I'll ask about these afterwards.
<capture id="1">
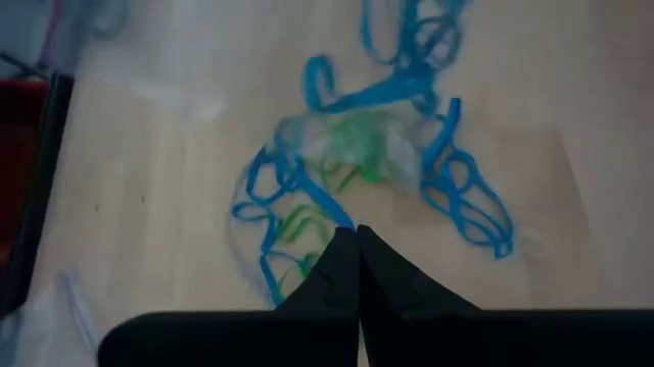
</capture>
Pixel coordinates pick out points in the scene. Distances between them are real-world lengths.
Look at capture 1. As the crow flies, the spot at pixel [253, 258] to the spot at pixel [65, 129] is 13.9in.
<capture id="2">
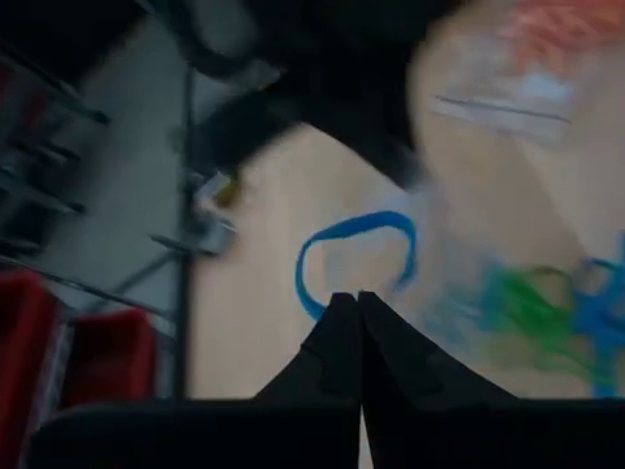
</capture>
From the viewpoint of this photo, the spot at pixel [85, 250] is 109.5in away.
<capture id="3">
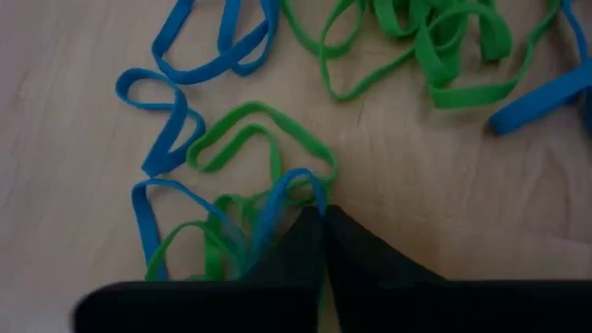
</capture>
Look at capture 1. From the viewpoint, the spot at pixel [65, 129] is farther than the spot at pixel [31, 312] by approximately 2.9in.
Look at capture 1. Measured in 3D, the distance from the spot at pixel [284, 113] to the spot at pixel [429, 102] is 5.4in.
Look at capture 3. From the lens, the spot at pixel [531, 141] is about 3.9in away.
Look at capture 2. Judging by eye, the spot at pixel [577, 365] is 11.5in from the camera.
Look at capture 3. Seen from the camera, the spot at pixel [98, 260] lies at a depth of 5.1in.
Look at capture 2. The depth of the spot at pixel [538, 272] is 13.2in.
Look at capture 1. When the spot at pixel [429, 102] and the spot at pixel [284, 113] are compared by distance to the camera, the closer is the spot at pixel [429, 102].
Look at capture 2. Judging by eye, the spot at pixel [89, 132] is 150.7in from the camera.
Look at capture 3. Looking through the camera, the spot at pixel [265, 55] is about 5.0in away.
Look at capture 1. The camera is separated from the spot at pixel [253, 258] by 11.6in.
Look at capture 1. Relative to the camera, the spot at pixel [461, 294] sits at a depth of 9.2in.
